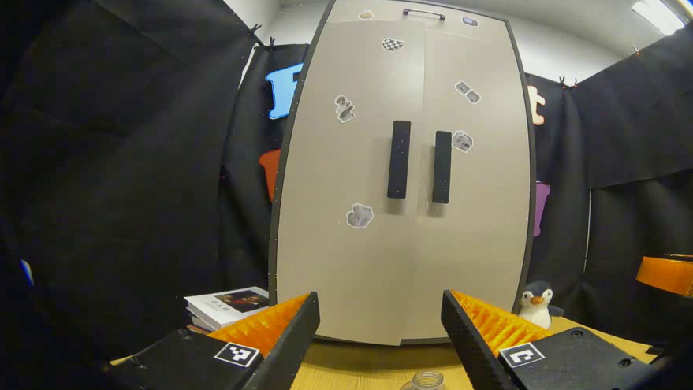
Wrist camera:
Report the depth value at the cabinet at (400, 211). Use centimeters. 24.9 centimeters
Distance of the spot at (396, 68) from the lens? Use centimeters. 26.0 centimeters
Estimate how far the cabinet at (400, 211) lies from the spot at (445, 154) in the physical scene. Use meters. 0.088 meters
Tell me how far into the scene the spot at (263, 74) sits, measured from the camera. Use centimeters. 65.0 centimeters
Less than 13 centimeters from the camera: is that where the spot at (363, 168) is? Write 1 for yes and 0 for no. 0
